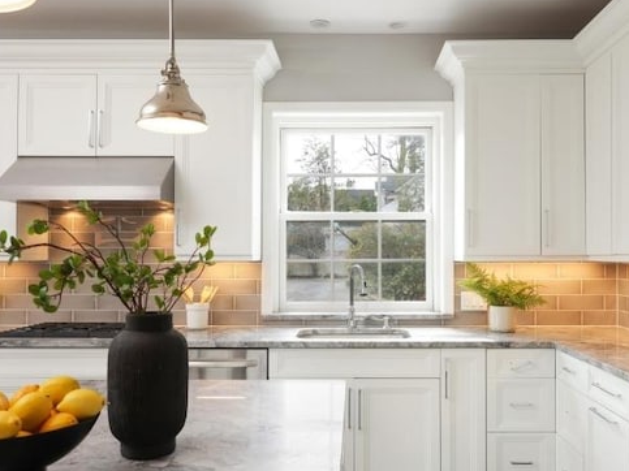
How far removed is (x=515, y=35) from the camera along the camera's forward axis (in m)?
3.45

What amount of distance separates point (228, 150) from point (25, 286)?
1.57 meters

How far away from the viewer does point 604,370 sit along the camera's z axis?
2.23 meters

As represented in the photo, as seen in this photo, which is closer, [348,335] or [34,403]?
[34,403]

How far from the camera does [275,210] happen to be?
3.49m

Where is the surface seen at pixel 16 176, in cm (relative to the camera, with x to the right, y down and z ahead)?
(-158, -31, 309)

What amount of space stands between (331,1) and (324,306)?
1815mm

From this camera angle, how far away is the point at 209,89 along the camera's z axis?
3202 millimetres

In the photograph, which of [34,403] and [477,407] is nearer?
[34,403]

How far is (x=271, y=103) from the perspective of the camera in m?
3.48

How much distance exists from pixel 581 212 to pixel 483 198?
1.83ft

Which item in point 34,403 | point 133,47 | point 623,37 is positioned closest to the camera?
point 34,403

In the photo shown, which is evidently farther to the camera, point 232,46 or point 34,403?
point 232,46

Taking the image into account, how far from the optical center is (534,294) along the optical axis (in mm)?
3155

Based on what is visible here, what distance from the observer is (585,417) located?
242cm

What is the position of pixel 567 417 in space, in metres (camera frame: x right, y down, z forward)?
(1.23, 0.89, 2.62)

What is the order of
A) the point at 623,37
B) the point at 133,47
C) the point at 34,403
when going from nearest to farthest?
the point at 34,403, the point at 623,37, the point at 133,47

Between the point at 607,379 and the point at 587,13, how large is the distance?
85.2 inches

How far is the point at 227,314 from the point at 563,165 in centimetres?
217

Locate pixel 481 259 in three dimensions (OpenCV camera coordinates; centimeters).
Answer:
(94, 14, 310)

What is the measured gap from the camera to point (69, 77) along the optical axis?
3245mm

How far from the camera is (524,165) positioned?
308 cm

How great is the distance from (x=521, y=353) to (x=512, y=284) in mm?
461
